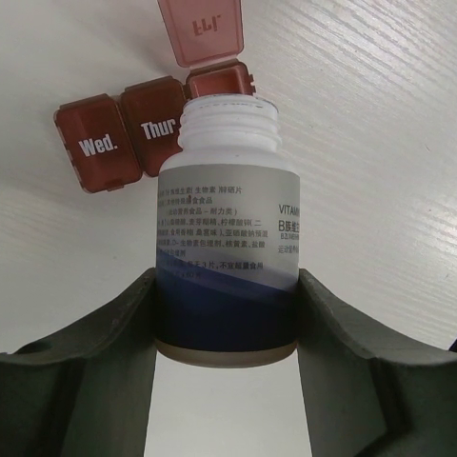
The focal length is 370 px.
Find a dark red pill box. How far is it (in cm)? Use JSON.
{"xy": [205, 28], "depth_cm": 13.7}
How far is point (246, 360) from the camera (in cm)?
11.1
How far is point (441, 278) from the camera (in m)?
0.234
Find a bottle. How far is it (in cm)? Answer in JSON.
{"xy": [228, 192], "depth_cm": 11.1}
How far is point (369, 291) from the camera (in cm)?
23.2
